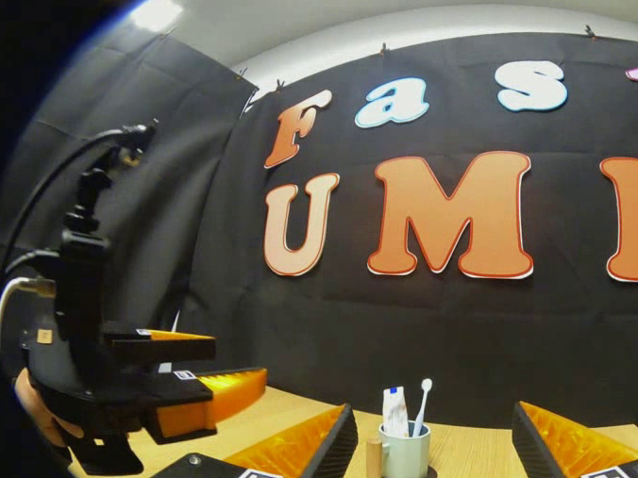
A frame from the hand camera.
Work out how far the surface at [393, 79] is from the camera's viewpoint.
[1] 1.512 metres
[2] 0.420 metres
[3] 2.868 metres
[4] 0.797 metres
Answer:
[4]
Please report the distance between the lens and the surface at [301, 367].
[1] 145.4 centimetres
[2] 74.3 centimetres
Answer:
[2]
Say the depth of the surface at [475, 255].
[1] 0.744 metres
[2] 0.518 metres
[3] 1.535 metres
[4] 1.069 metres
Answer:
[2]
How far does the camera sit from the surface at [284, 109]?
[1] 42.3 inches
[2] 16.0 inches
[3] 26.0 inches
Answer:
[1]
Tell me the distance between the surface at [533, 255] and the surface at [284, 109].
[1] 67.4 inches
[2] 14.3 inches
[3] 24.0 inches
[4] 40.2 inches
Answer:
[4]
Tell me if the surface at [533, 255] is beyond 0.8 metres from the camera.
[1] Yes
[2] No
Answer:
[2]
